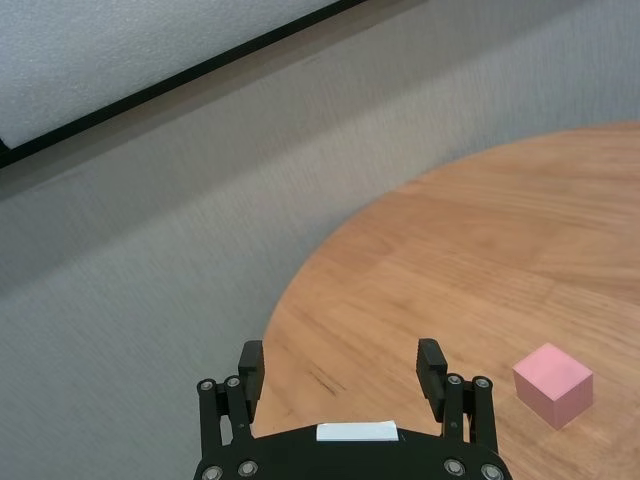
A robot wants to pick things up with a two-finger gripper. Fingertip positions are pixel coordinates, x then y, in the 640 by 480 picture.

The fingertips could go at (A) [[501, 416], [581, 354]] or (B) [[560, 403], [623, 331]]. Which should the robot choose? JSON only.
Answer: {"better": "A", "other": "finger_hits_object"}

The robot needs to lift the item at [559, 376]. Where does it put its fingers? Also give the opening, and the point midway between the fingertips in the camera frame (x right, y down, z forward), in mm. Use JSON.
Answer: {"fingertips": [[508, 424], [595, 362]], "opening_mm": 71, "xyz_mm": [149, 93, 243]}

